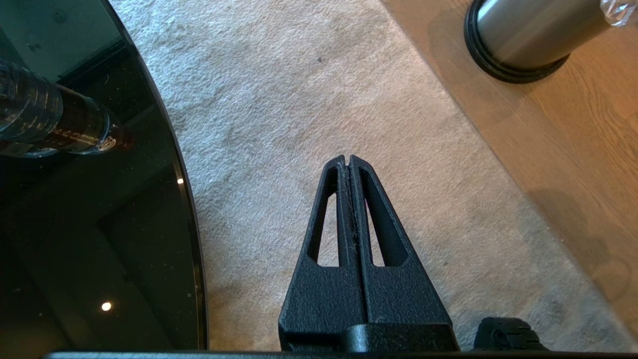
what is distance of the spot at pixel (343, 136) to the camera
67.3 centimetres
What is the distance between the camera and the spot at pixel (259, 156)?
66.8 centimetres
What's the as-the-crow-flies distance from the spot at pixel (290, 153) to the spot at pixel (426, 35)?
39.2 centimetres
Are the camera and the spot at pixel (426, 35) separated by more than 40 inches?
no
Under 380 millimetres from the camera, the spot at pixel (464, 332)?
no
